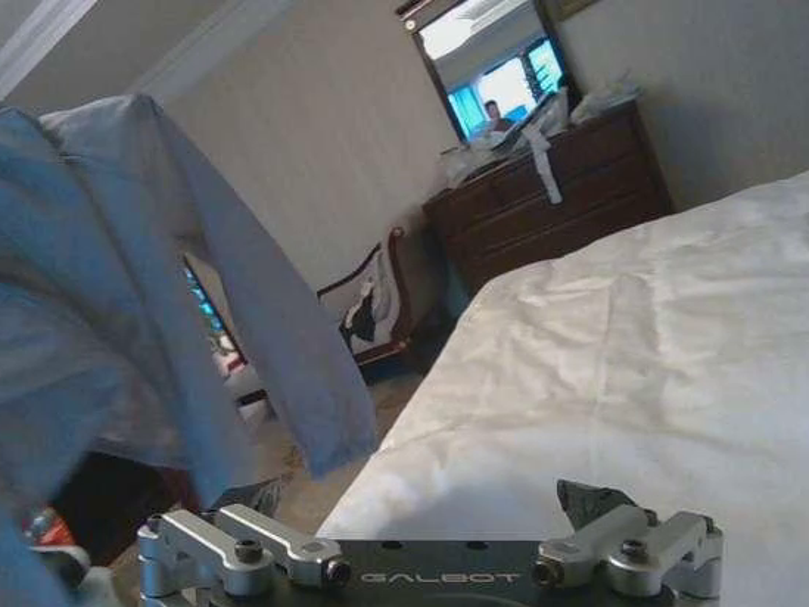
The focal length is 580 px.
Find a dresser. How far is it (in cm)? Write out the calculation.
Pixel: (498, 224)
Endpoints: (443, 241), (653, 156)
Apparent size = sqrt((653 - 443)^2 + (241 - 156)^2) = 227 px
True size ≈ 114.0 cm
Distance = focal length * true size / apparent size = 580 * 114.0 / 227 = 291.3 cm
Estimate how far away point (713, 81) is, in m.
2.923
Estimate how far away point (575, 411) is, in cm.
77.6
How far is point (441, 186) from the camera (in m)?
3.304
